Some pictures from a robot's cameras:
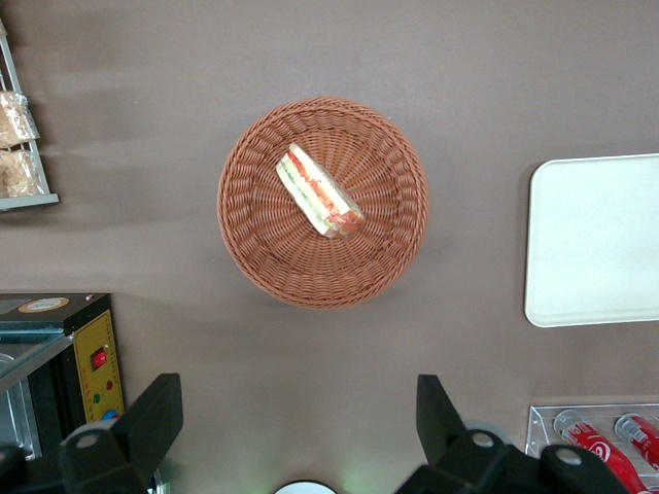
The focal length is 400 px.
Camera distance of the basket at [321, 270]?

Its depth is about 61.7cm.

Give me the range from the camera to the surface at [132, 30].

It's roughly 55.4cm from the lens.

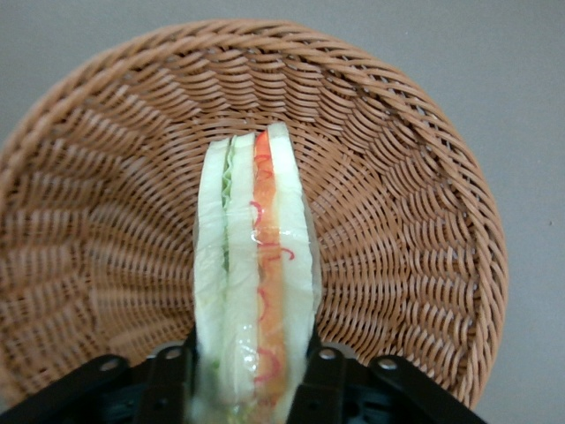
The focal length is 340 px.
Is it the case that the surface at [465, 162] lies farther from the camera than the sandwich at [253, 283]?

yes

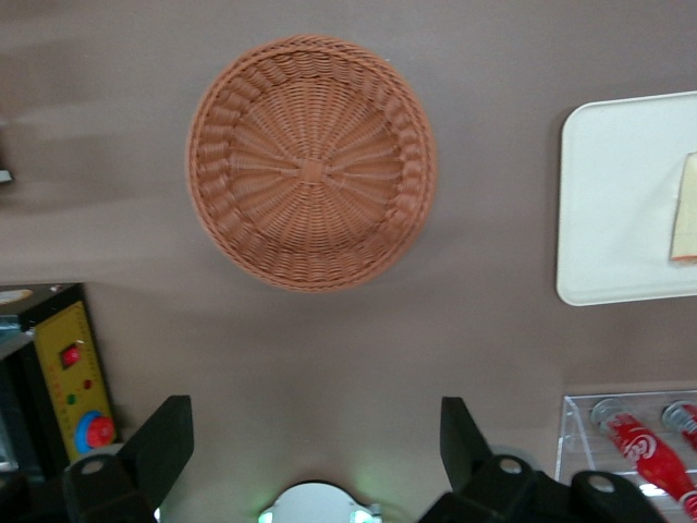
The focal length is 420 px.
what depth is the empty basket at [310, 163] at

Maybe 53.6cm.

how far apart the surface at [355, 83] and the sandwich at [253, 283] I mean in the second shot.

I get 11.4cm.

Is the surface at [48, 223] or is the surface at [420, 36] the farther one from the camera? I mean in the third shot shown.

My answer is the surface at [48, 223].

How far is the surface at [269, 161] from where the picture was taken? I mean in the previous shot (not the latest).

The camera is 15.9cm from the surface at [269, 161].

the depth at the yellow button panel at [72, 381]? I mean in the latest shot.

The depth is 56.5cm.

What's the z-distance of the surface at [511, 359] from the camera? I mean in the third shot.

It's roughly 62.2cm from the lens.

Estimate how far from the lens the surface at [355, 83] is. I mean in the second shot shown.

The camera is 17.6cm from the surface at [355, 83].

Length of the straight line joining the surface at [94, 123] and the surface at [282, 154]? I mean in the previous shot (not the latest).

11.0cm or so.

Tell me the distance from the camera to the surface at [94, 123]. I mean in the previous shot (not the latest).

Its depth is about 18.8cm.

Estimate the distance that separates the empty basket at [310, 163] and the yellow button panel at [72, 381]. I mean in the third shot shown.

Estimated: 43.3cm.

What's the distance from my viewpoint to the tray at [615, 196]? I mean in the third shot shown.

54.7cm.

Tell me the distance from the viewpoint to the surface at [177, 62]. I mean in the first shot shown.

About 56.3cm.

